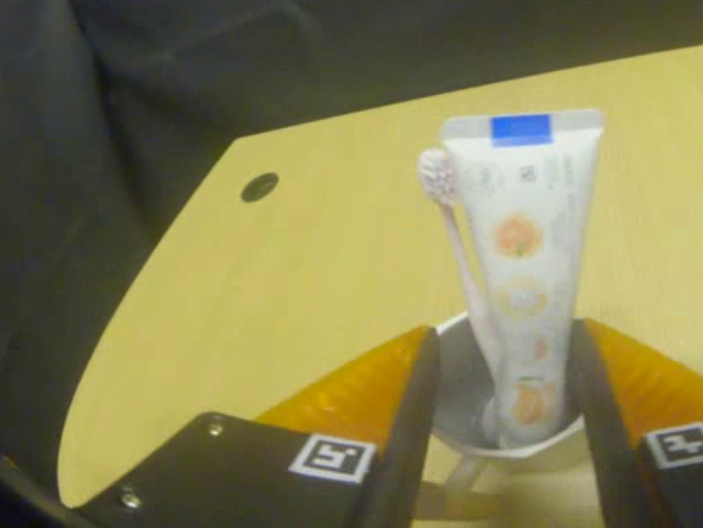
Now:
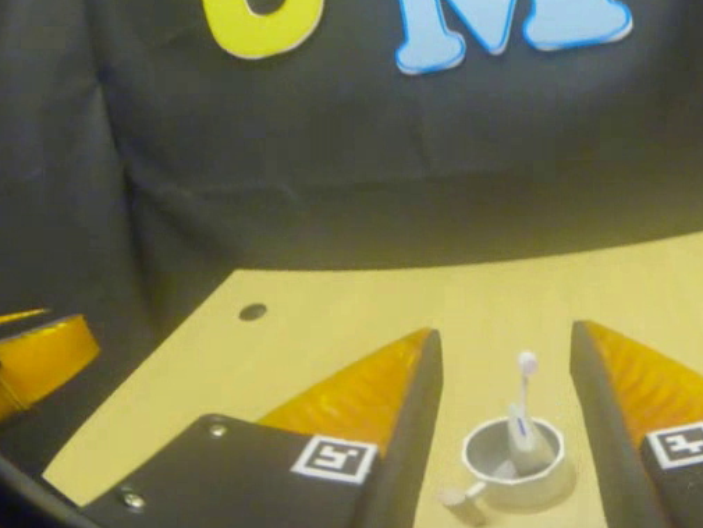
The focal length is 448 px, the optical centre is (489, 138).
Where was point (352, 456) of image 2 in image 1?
on the gripper
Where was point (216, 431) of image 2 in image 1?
on the gripper
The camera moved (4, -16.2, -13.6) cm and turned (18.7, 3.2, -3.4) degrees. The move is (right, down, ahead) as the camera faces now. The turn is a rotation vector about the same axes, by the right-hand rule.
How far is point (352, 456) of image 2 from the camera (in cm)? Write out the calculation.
In image 1: it moves with the camera, so can't triangulate
Depth by eye ~ 6.5 cm
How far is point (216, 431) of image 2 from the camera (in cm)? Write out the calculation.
In image 1: it moves with the camera, so can't triangulate
Depth by eye ~ 6.2 cm
